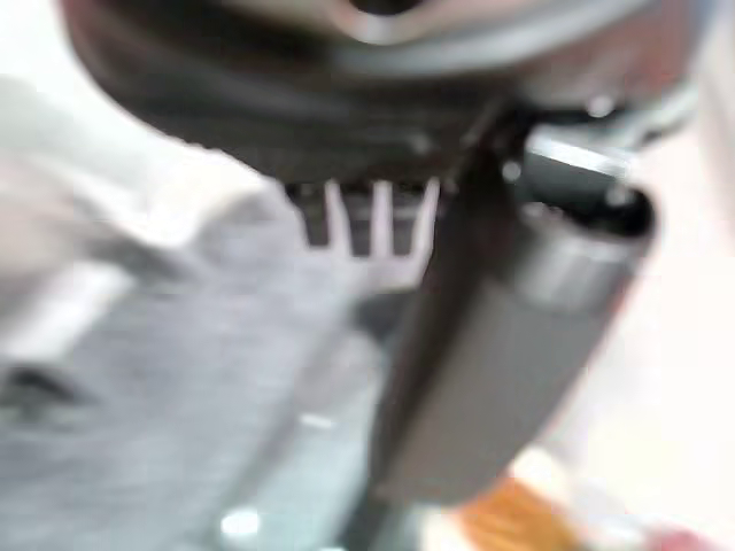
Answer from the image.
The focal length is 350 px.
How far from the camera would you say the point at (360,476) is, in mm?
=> 338 mm.
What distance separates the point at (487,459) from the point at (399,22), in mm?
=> 89 mm.
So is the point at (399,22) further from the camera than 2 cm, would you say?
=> Yes.
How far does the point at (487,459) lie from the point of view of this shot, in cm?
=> 8.5 cm.
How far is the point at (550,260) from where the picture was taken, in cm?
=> 5.1 cm.
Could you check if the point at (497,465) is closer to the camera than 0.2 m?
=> Yes.
